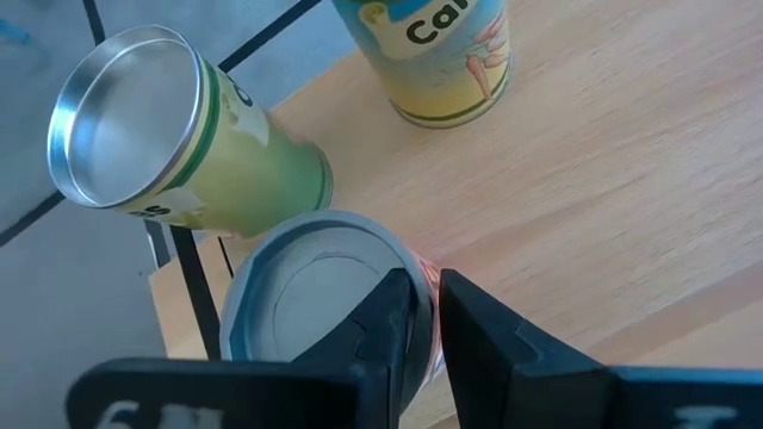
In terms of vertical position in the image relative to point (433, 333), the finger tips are further up.
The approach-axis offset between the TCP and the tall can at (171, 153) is 3.4 cm.
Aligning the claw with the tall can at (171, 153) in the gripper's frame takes 8.3 cm left and 3.2 cm up.
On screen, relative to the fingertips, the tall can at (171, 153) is higher.
